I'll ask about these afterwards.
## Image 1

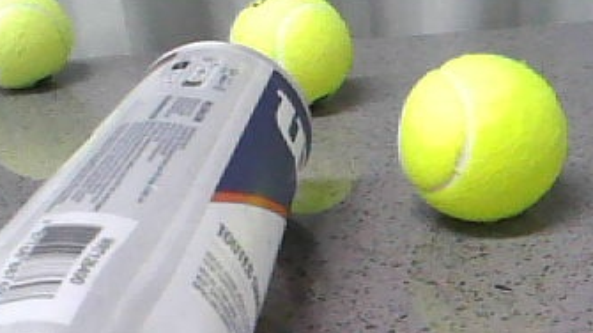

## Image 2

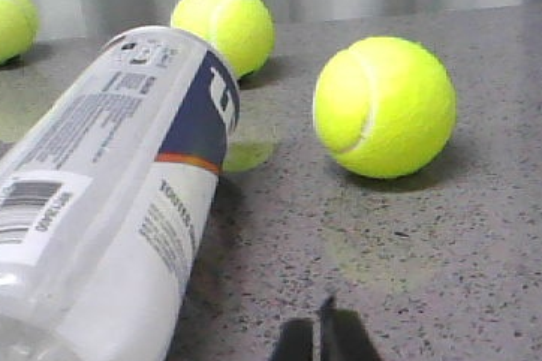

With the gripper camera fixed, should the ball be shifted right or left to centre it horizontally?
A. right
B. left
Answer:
B
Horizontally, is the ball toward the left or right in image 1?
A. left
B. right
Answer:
B
